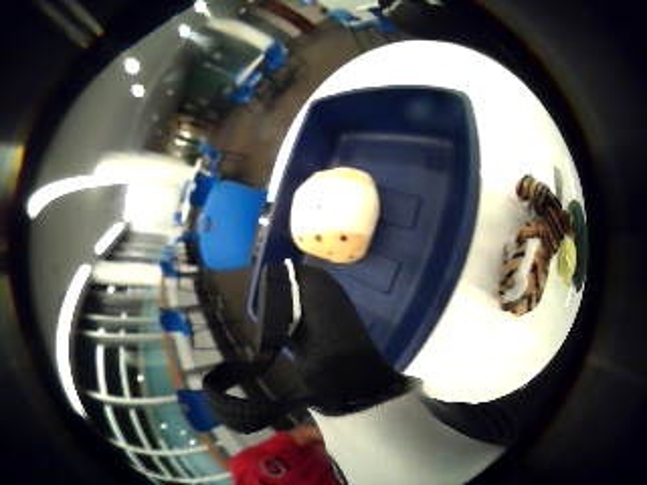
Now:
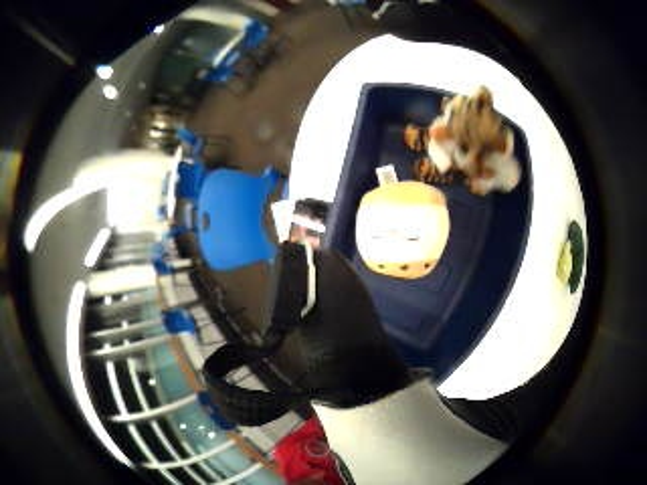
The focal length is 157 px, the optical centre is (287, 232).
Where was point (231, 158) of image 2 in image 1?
[244, 174]
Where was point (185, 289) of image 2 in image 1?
[187, 295]
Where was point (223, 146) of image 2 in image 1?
[239, 163]
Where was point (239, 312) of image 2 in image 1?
[235, 323]
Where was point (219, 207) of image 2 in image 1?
[222, 214]
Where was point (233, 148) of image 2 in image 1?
[247, 165]
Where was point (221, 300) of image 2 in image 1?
[220, 309]
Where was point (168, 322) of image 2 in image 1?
[165, 320]
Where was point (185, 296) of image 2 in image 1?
[186, 300]
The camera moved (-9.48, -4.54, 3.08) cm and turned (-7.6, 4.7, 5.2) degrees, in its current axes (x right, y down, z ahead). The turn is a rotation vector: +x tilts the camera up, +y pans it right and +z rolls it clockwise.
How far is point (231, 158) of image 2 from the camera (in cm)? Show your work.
Match in image 1: (244, 174)
Lens distortion: too large to triangulate
Estimated depth ≈ 194.8 cm
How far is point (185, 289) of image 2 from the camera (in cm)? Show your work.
Match in image 1: (187, 295)
Lens distortion: too large to triangulate
Estimated depth ≈ 244.1 cm
